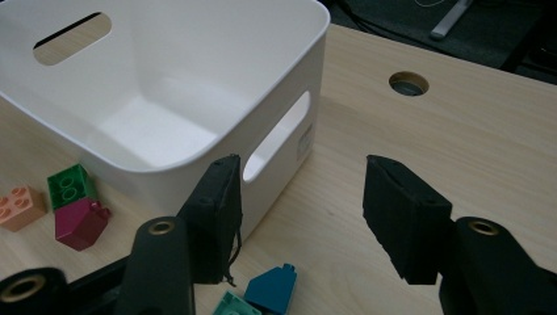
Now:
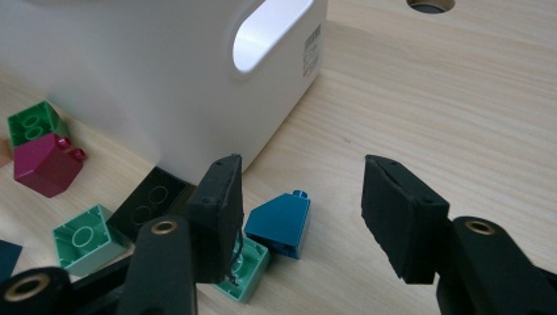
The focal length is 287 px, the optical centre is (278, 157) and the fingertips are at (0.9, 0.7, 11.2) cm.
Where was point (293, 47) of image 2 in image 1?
[289, 148]
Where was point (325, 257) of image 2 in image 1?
out of view
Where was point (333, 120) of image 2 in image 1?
[320, 193]
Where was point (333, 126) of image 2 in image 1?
[320, 199]
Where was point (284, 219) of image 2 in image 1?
[276, 289]
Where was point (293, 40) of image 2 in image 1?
[290, 143]
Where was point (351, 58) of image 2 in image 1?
[339, 135]
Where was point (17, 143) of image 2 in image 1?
[55, 203]
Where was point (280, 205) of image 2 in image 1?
[273, 277]
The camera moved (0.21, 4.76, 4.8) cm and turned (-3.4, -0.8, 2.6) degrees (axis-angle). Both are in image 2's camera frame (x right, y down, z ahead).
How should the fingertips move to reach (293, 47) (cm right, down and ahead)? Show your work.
Same point in image 1: (289, 148)
Lens distortion: small
With the camera's turn undone = (289, 148) rotated by (3.4, 0.8, -2.6) degrees = (292, 130)
Shift in y = 130 - 47 = 83 px
Pixels from centre = 130 - 157 = -27 px
Depth = (focal length · move down - pixels from centre · move ahead) / shift = (287 · 4.76 - (-27) · 4.8) / 83 = (1366.12 - (-129.6)) / 83 = 1495.72 / 83 = 18.0 cm
Right of the camera = (x - centre x) · depth / focal length = (293 - 278) · 18.0 / 287 = 0.9 cm
Down from the camera = (y - centre y) · depth / focal length = (47 - 157) · 18.0 / 287 = -6.9 cm
Offset = (right, down, depth) - fingertips = (0.9, -6.9, 18.0) - (0.9, 0.7, 11.2) = (0.0, -7.6, 6.8) cm
Between the fingers? no
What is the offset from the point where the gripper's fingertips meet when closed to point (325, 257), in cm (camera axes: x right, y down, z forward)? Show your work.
Same point in image 1: out of view, so can't triangulate
Estimated depth ≈ 17.7 cm
Right of the camera = (x - centre x) · depth / focal length = (325 - 278) · 17.7 / 287 = 2.9 cm
Down from the camera = (y - centre y) · depth / focal length = (257 - 157) · 17.7 / 287 = 6.2 cm
Offset = (right, down, depth) - fingertips = (2.9, 6.2, 17.7) - (0.9, 0.7, 11.2) = (2.0, 5.5, 6.5) cm
Between the fingers? no
